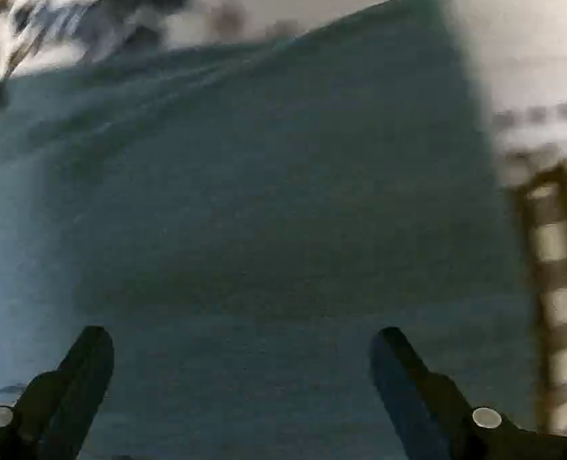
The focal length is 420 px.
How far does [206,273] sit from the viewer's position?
0.21 m

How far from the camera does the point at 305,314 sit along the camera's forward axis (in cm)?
20.6

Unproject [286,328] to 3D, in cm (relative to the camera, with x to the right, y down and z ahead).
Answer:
(0.2, 5.0, 20.7)

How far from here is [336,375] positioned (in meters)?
0.20

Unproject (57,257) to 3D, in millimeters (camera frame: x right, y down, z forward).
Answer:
(-139, 18, 230)

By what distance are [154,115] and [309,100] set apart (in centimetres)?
9.0

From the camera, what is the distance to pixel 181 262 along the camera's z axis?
218 mm

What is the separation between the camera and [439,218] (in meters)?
0.20

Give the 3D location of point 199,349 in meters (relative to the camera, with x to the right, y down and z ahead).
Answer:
(-0.044, 0.064, 0.212)

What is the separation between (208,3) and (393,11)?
120 mm

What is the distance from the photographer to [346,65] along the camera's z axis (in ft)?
0.72

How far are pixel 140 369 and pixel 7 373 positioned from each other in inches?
4.35

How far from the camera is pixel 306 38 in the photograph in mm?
224

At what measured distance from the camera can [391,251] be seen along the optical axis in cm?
20.4

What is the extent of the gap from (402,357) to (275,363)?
11.6 centimetres

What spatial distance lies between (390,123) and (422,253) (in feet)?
0.23

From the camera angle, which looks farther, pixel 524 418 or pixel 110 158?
pixel 110 158

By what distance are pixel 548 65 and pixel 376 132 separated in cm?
12.9

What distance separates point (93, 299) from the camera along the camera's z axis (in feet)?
0.73
